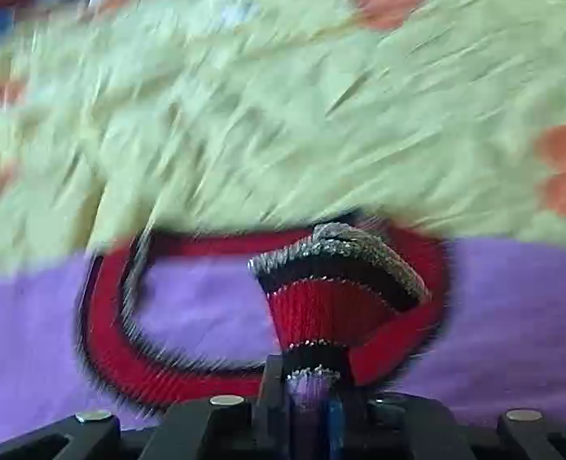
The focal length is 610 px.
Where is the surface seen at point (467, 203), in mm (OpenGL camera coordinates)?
(85, 12, -274)

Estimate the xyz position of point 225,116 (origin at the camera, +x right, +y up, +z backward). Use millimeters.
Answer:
(-39, 78, -409)

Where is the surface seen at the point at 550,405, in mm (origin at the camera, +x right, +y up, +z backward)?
(85, -56, -176)

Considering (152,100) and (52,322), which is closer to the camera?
(52,322)

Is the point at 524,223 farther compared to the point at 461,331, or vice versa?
the point at 524,223

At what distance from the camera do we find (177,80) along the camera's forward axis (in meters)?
0.479

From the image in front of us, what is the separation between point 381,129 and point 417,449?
0.283m

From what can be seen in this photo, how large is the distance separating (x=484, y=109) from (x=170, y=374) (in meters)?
0.229

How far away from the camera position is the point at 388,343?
21.8 centimetres

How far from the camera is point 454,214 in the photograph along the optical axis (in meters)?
0.271

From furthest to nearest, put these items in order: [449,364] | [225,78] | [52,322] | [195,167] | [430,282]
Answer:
[225,78] → [195,167] → [52,322] → [430,282] → [449,364]

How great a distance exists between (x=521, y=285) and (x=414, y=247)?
0.160 ft

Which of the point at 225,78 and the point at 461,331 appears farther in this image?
the point at 225,78

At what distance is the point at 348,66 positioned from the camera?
1.394 feet

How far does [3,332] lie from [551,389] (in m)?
0.250

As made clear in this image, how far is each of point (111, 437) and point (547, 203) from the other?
9.10 inches

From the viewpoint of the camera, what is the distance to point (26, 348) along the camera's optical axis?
270 mm

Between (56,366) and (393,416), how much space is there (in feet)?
0.670

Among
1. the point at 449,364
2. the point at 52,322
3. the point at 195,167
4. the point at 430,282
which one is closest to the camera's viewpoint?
the point at 449,364

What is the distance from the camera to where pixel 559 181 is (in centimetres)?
26.8

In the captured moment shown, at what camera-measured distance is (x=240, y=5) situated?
1.965ft

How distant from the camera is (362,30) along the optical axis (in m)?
0.469

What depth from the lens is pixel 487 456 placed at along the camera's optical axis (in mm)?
80
